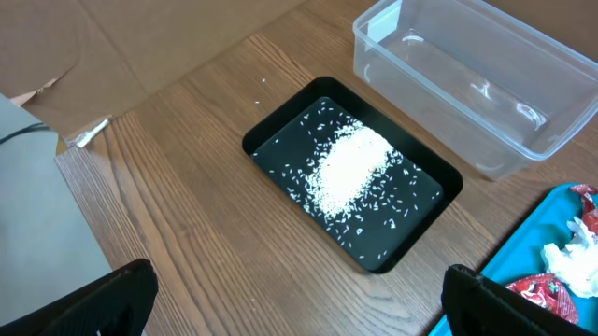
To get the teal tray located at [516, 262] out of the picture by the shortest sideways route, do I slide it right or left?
right

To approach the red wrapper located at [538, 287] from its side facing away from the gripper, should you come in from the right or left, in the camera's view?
right

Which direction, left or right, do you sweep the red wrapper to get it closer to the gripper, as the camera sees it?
left

